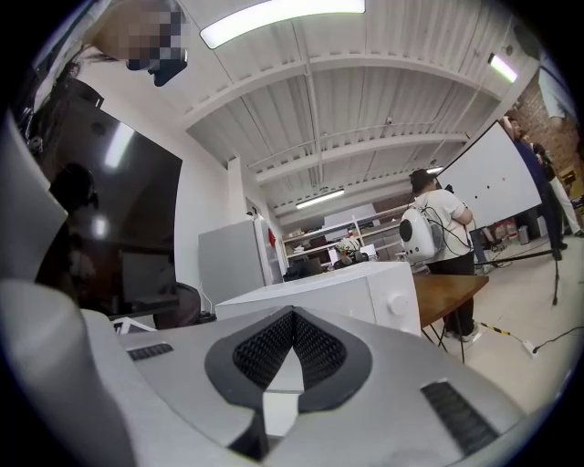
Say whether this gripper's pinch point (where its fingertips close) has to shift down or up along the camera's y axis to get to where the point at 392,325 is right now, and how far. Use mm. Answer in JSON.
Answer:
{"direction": "down", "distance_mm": 123}

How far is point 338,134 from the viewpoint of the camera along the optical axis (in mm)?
1941

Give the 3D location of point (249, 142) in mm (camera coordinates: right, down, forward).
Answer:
(-658, -1378, 1792)

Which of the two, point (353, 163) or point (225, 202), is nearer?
point (225, 202)

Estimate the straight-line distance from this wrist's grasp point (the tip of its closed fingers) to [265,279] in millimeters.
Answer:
857

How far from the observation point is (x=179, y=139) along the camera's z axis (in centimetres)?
100.6

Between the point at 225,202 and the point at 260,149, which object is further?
the point at 260,149

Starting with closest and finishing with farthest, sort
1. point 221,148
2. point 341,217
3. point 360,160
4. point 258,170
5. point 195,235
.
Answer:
1. point 195,235
2. point 221,148
3. point 258,170
4. point 360,160
5. point 341,217

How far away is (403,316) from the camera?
0.202m

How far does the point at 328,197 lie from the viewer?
10.259 ft

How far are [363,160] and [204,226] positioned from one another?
335.1 centimetres

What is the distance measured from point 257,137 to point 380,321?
2.314m

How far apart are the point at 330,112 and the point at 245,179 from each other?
1.608 metres

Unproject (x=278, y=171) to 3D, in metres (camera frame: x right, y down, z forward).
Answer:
(-0.274, -1.167, 2.426)

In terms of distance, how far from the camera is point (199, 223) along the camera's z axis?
114.9 centimetres

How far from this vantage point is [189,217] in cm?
104.0

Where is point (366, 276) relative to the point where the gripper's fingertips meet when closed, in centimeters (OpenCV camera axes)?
(14.8, 2.9, 13.7)

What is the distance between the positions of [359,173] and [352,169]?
397mm

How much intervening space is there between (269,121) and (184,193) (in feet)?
4.691

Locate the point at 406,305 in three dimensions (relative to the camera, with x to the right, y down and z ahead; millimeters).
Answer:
(210, 131, 197)

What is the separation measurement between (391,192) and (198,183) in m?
4.772

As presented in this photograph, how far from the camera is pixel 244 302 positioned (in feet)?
0.957

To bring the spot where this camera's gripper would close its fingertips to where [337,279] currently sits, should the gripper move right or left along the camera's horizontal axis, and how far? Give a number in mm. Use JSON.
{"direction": "right", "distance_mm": 107}

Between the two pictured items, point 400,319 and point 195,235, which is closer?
point 400,319

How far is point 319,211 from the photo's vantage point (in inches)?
157.91

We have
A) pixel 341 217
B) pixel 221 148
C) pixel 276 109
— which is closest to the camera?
pixel 276 109

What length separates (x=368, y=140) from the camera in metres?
2.170
